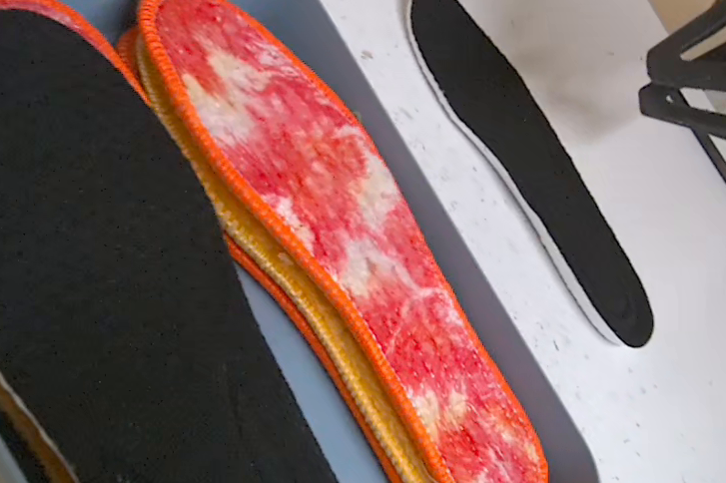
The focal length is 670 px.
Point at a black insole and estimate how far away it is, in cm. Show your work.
Location: (77, 227)
Edges: (79, 481), (278, 367)
Size in pixels = sqrt((278 - 79)^2 + (481 - 367)^2) = 229 px
Physical size: about 6.6 cm
Distance = focal length * physical size / size in pixels = 670 * 6.6 / 229 = 19.3 cm
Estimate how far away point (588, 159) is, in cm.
45.2
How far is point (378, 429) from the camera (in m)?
0.253
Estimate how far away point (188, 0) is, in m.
0.257
